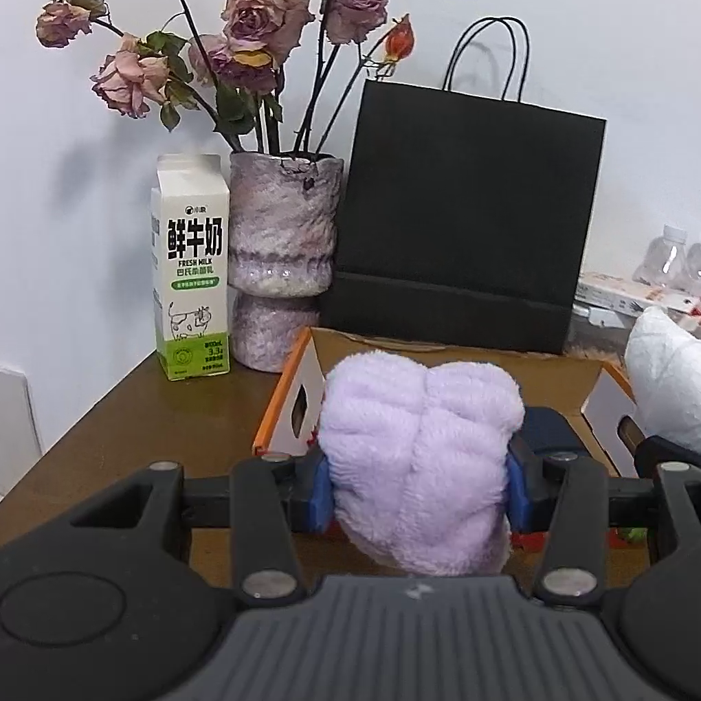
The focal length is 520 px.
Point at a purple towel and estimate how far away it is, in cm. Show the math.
Location: (414, 440)
Endpoints: (326, 455), (505, 473)
Apparent size = √((505 - 326)² + (473 - 455)²) = 180 px
Actual size ≈ 4.3 cm
Depth = focal length · actual size / apparent size = 520 · 4.3 / 180 = 12.4 cm
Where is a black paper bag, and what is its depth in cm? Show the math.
Location: (466, 202)
Endpoints: (440, 342), (485, 98)
Apparent size = √((485 - 440)² + (342 - 98)²) = 248 px
Actual size ≈ 25.9 cm
Depth = focal length · actual size / apparent size = 520 · 25.9 / 248 = 54.3 cm
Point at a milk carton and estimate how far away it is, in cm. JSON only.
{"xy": [192, 192], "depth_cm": 46.3}
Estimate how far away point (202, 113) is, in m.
0.587
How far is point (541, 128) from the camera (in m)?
0.483
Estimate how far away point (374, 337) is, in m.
0.532
